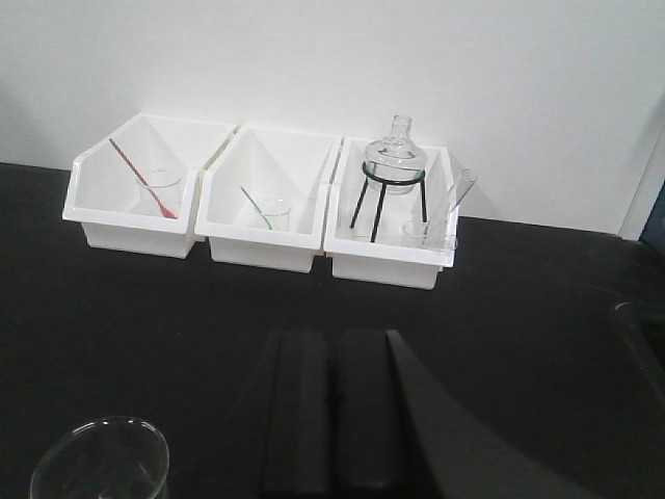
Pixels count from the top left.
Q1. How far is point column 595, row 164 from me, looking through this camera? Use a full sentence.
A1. Point column 595, row 164 has a depth from the camera of 29.5 inches.

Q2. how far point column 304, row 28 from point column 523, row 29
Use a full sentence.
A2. The distance from point column 304, row 28 to point column 523, row 29 is 11.2 inches.

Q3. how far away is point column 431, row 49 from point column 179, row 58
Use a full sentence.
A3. Going straight from point column 179, row 58 to point column 431, row 49 covers 13.9 inches.

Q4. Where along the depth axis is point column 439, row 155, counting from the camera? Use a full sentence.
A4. The distance between the lens and point column 439, row 155 is 29.0 inches.

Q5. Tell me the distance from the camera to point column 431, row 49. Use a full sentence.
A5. In this image, the depth of point column 431, row 49 is roughly 27.1 inches.

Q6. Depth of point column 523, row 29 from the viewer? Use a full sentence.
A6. The range from the camera to point column 523, row 29 is 26.2 inches.

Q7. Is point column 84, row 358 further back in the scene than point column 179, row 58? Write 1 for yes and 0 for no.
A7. 0

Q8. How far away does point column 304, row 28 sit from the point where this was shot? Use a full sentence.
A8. The scene depth at point column 304, row 28 is 27.2 inches.

